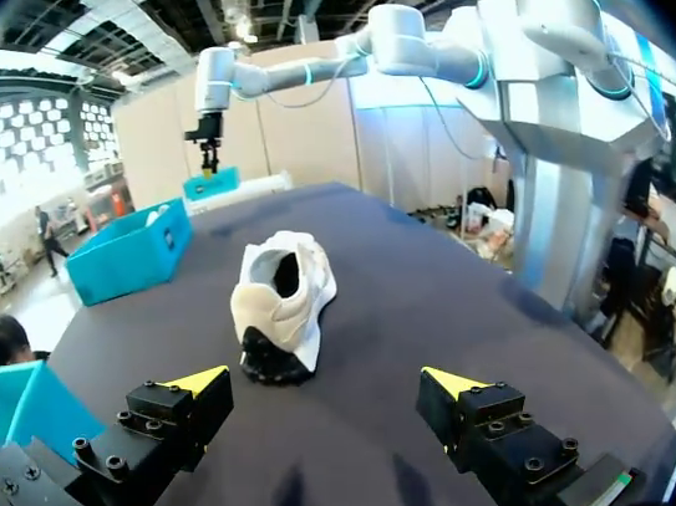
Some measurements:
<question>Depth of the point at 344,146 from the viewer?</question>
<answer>It's roughly 226 cm from the lens.</answer>
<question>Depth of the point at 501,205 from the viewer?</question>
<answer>It's roughly 259 cm from the lens.</answer>
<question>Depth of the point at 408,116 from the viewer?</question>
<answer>It's roughly 233 cm from the lens.</answer>
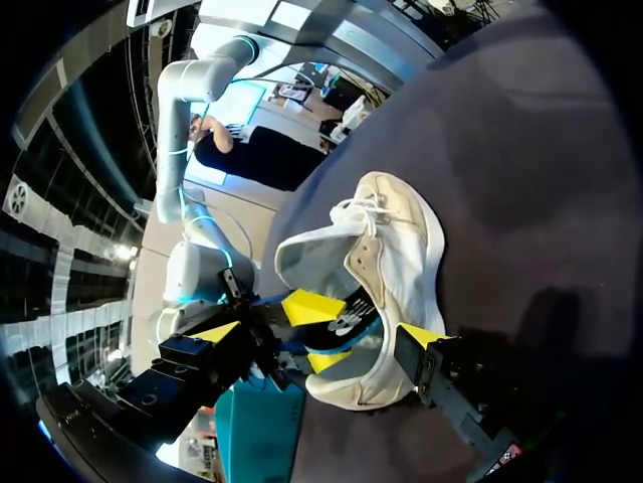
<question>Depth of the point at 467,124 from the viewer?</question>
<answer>It's roughly 19 cm from the lens.</answer>
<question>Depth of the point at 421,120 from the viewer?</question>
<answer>It's roughly 28 cm from the lens.</answer>
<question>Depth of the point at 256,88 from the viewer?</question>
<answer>It's roughly 157 cm from the lens.</answer>
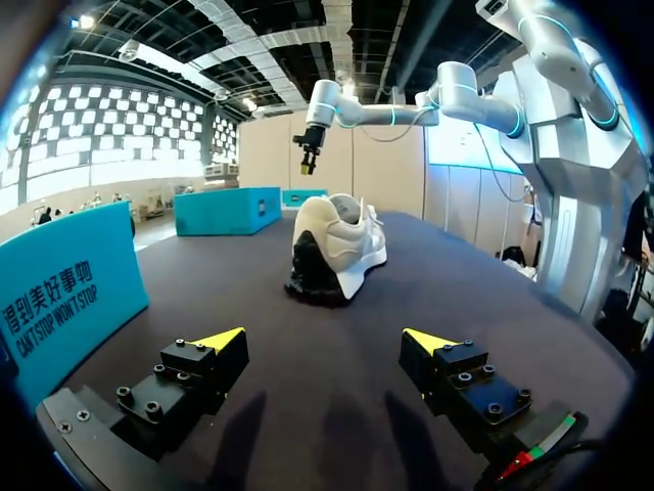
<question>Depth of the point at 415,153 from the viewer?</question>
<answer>It's roughly 205 cm from the lens.</answer>
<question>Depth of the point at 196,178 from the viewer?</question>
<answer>It's roughly 608 cm from the lens.</answer>
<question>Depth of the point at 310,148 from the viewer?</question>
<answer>It's roughly 71 cm from the lens.</answer>
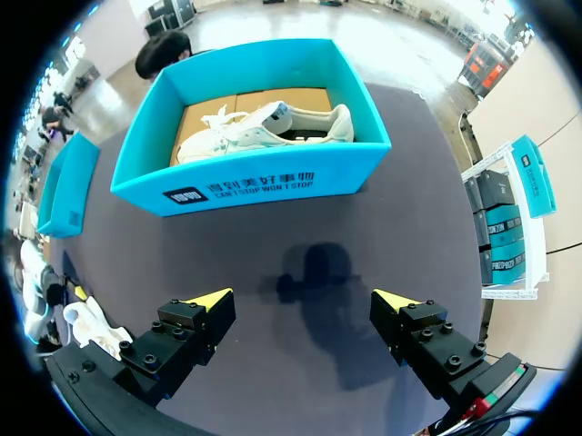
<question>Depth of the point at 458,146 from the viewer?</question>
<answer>It's roughly 138 cm from the lens.</answer>
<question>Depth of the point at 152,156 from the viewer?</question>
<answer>It's roughly 25 cm from the lens.</answer>
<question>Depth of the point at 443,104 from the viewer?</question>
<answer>It's roughly 154 cm from the lens.</answer>
